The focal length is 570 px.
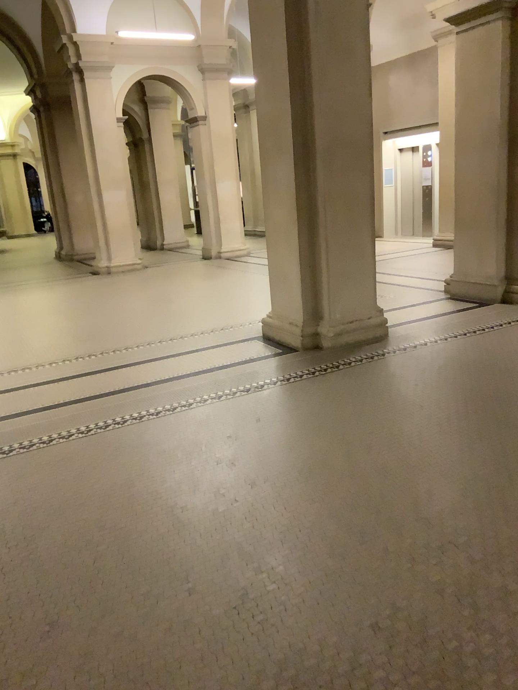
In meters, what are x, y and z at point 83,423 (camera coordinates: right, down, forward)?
(-1.22, 0.60, 4.03)

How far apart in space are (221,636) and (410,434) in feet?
6.01

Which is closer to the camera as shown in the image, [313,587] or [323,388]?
[313,587]

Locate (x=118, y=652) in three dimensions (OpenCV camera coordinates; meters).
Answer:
(-0.48, 1.09, 1.98)

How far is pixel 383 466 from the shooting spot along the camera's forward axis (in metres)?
3.09

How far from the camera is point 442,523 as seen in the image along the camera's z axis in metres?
2.55

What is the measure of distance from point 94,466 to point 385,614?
195 cm

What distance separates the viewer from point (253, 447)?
3449mm

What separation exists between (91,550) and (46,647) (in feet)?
1.82

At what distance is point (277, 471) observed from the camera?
3129mm

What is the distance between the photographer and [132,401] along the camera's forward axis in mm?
4402

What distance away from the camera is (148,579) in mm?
2338

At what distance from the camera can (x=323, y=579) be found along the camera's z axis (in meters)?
2.25

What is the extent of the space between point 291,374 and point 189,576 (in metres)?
2.56

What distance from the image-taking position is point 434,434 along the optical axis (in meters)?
3.41

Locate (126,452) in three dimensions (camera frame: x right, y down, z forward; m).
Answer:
(-0.80, 0.71, 3.52)

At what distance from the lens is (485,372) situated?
431cm

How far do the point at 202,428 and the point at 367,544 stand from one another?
1613mm

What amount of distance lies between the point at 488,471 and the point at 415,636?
1233 millimetres
